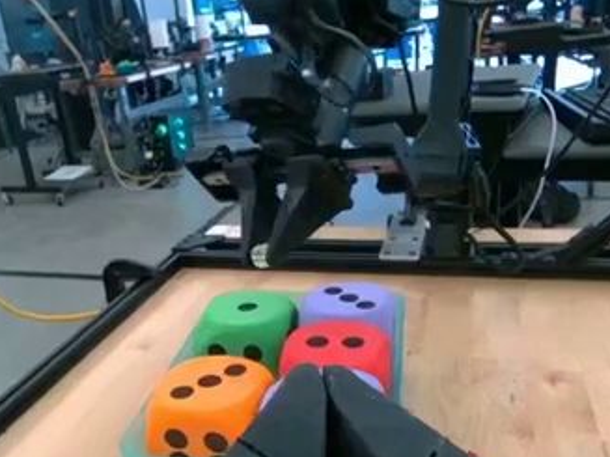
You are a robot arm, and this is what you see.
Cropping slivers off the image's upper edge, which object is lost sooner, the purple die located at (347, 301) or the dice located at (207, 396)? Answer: the purple die
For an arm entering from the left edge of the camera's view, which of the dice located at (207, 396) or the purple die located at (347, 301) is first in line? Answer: the dice
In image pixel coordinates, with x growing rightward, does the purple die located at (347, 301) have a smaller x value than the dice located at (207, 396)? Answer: no
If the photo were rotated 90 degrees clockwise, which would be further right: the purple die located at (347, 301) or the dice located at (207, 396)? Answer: the purple die
